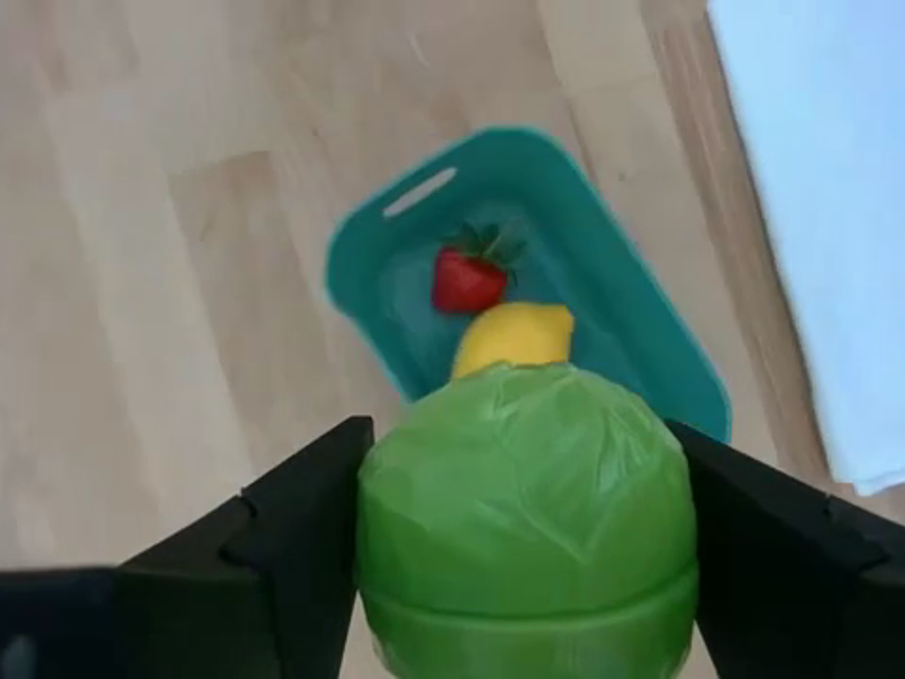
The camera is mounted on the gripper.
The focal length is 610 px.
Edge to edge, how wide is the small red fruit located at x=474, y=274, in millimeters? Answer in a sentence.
The small red fruit located at x=474, y=274 measures 32 mm across.

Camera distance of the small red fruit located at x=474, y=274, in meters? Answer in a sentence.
The z-distance from the camera to the small red fruit located at x=474, y=274 is 0.249 m.

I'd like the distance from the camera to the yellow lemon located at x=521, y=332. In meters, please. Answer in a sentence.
From the lens, the yellow lemon located at x=521, y=332 is about 0.239 m away.

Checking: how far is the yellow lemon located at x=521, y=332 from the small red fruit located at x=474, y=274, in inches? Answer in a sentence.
The actual distance between the yellow lemon located at x=521, y=332 and the small red fruit located at x=474, y=274 is close to 1.2 in.

